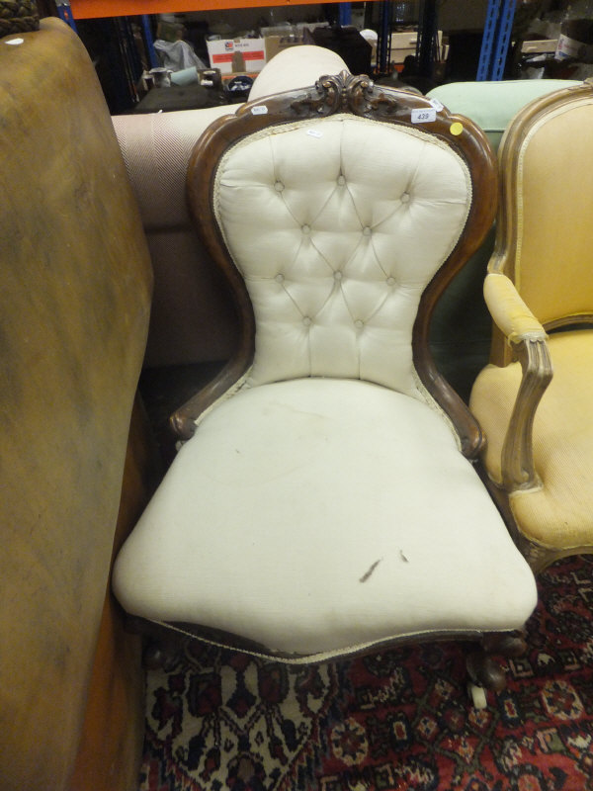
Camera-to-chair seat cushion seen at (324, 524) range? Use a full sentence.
The distance between the camera and the chair seat cushion seen at (324, 524) comes out to 0.847 meters.

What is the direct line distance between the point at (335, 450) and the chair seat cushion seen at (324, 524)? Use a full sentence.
The distance separating the point at (335, 450) and the chair seat cushion seen at (324, 524) is roughly 0.135 meters.

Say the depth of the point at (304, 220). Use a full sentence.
The camera sees the point at (304, 220) at a depth of 0.986 meters.

